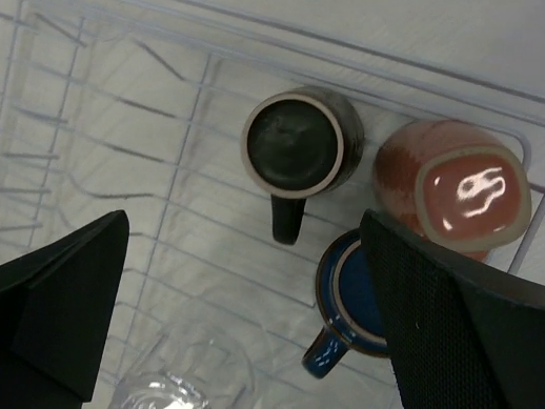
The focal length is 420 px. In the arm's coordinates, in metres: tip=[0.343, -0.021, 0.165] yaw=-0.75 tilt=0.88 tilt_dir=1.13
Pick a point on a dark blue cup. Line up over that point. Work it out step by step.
Dark blue cup: at (354, 309)
Spot straight below the gripper: (278, 196)
Offset right in the image ≈ 0.035 m
Offset up in the image ≈ -0.051 m
Image right, in the arm's axes = (cos(yaw), sin(yaw)) = (cos(-0.75), sin(-0.75)) = (0.732, -0.682)
Image up, in the arm's axes = (-sin(yaw), cos(yaw)) = (0.682, 0.732)
Move = offset right * image right + offset up * image up = 0.035 * (0.732, -0.682) + (-0.051) * (0.682, 0.732) = (-0.009, -0.061) m
Goal = tip + move = (0.343, -0.021) + (-0.009, -0.061) = (0.334, -0.082) m
Distance to move = sqrt((-0.009)^2 + (-0.061)^2) = 0.062 m
Lined up to begin with (within 0.02 m)? 0.062 >= 0.02, so no
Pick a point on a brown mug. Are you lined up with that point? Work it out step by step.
Brown mug: at (300, 144)
Spot straight below the gripper: (278, 196)
Offset right in the image ≈ 0.010 m
Offset up in the image ≈ 0.024 m
Image right, in the arm's axes = (cos(yaw), sin(yaw)) = (cos(-0.75), sin(-0.75)) = (0.732, -0.682)
Image up, in the arm's axes = (-sin(yaw), cos(yaw)) = (0.682, 0.732)
Move = offset right * image right + offset up * image up = 0.010 * (0.732, -0.682) + 0.024 * (0.682, 0.732) = (0.024, 0.011) m
Goal = tip + move = (0.343, -0.021) + (0.024, 0.011) = (0.367, -0.010) m
Distance to move = sqrt(0.024^2 + 0.011^2) = 0.026 m
Lined up (within 0.02 m)? 0.026 >= 0.02, so no
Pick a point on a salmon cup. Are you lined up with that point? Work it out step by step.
Salmon cup: at (453, 186)
Spot straight below the gripper: (278, 196)
Offset right in the image ≈ 0.075 m
Offset up in the image ≈ 0.008 m
Image right, in the arm's axes = (cos(yaw), sin(yaw)) = (cos(-0.75), sin(-0.75)) = (0.732, -0.682)
Image up, in the arm's axes = (-sin(yaw), cos(yaw)) = (0.682, 0.732)
Move = offset right * image right + offset up * image up = 0.075 * (0.732, -0.682) + 0.008 * (0.682, 0.732) = (0.060, -0.045) m
Goal = tip + move = (0.343, -0.021) + (0.060, -0.045) = (0.403, -0.066) m
Distance to move = sqrt(0.060^2 + (-0.045)^2) = 0.075 m
Lined up (within 0.02 m)? 0.075 >= 0.02, so no
